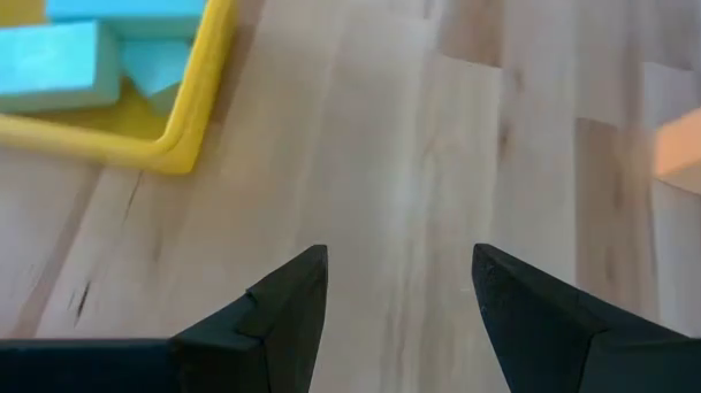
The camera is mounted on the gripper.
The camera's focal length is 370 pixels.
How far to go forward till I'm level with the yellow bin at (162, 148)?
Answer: 14 mm
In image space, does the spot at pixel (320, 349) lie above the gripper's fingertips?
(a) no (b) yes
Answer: (a) no
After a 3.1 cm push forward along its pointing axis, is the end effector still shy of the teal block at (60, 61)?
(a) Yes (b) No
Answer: (a) Yes
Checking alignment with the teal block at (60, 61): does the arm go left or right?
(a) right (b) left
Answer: (b) left
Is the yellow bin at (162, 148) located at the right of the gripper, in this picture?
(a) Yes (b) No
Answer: (b) No
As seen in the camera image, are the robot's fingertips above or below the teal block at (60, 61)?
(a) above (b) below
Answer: (b) below
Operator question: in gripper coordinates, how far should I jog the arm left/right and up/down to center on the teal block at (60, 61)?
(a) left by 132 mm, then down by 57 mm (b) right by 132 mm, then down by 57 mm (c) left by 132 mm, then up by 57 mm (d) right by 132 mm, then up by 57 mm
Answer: (c) left by 132 mm, then up by 57 mm
